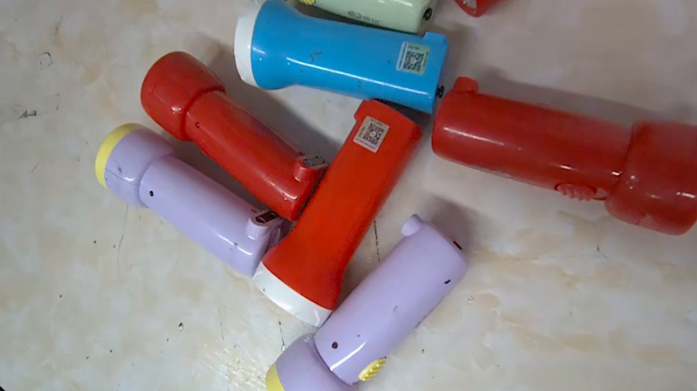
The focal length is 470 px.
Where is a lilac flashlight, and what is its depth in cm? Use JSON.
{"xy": [320, 369], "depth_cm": 24.2}
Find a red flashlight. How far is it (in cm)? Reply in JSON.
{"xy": [649, 167], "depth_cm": 20.1}
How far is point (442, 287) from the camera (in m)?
0.234
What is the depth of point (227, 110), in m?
0.277
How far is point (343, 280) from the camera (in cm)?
28.2
